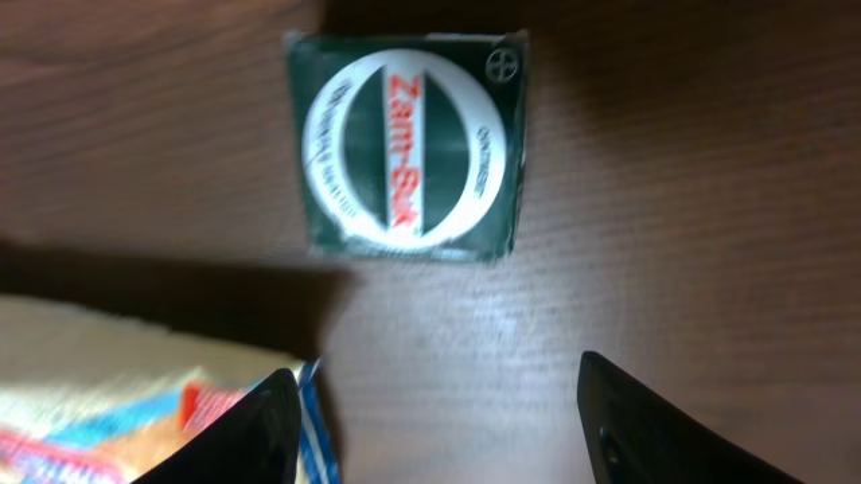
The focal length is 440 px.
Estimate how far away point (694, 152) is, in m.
0.131
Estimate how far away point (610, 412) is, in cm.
7.9
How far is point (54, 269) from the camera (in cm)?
18.8
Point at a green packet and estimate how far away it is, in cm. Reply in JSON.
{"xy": [410, 101], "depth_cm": 11.3}
